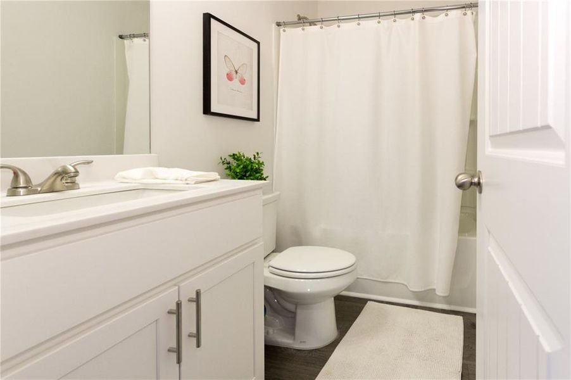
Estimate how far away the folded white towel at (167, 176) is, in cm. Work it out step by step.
Edges: (115, 175), (219, 175)
True span ≈ 36.3 cm
Span in the image = 219 − 115 = 104 px
Focal length ≈ 430 px
Depth = focal length × true span ÷ span in the image = 430 × 36.3 ÷ 104 = 150.1 cm
